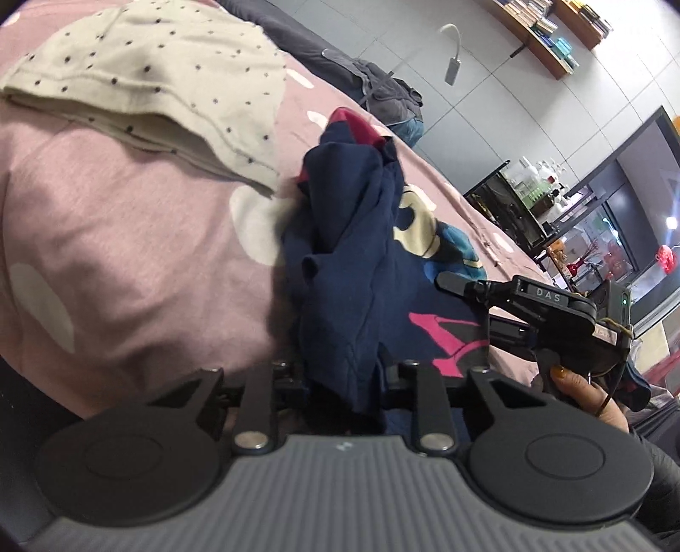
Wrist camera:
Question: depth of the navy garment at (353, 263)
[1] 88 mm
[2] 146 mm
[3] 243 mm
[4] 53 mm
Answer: 2

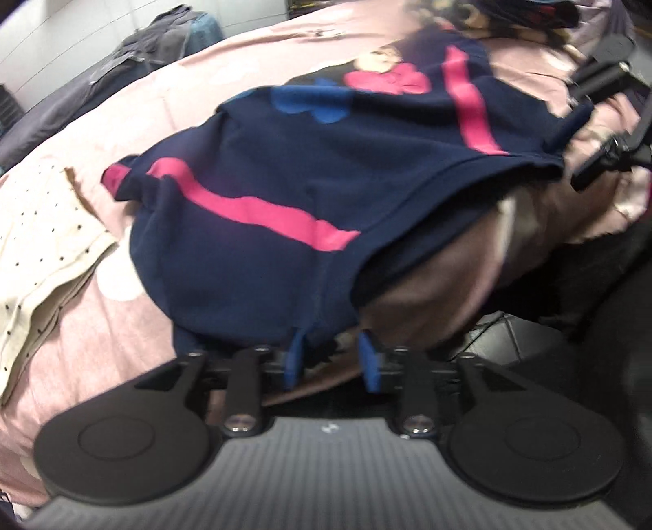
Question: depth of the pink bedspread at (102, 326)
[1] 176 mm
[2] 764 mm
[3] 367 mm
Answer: 1

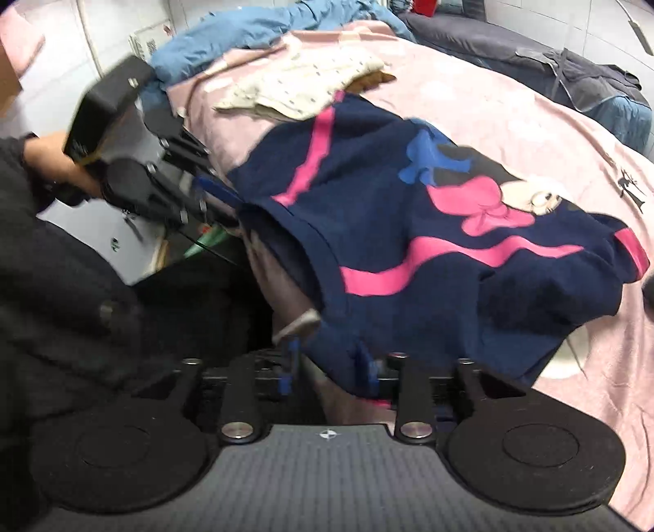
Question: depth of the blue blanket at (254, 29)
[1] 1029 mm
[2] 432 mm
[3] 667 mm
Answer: 3

